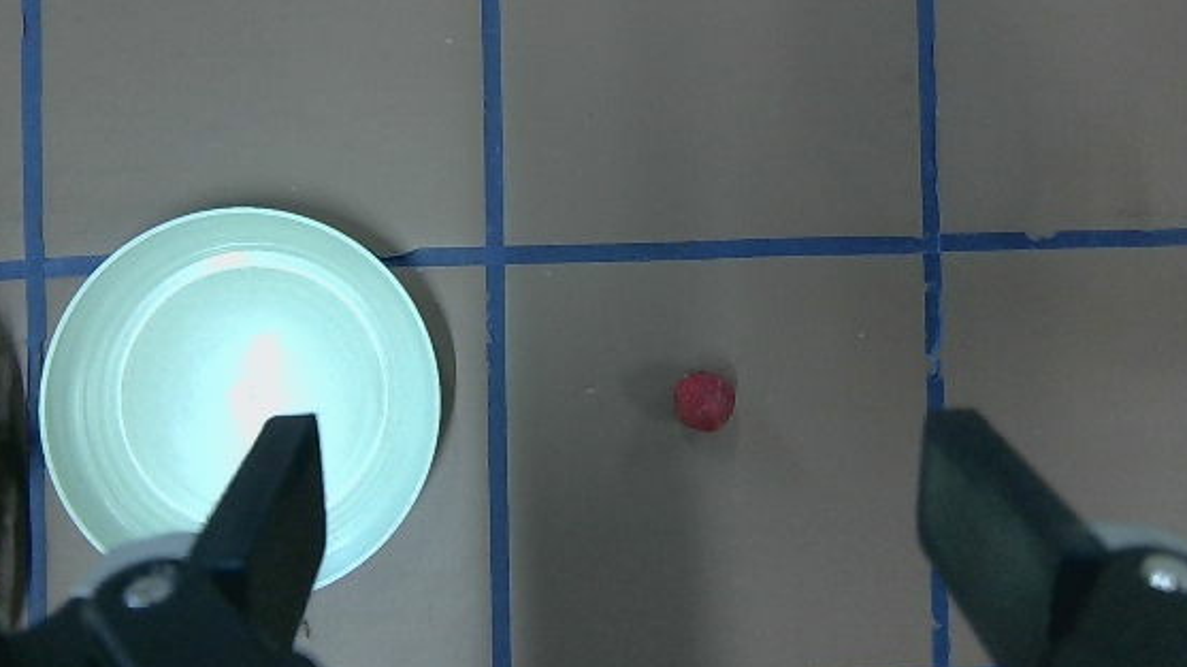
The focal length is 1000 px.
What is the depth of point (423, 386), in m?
0.505
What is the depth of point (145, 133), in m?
0.514
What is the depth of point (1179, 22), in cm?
54.9
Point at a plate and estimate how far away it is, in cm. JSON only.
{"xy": [224, 320], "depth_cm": 51.1}
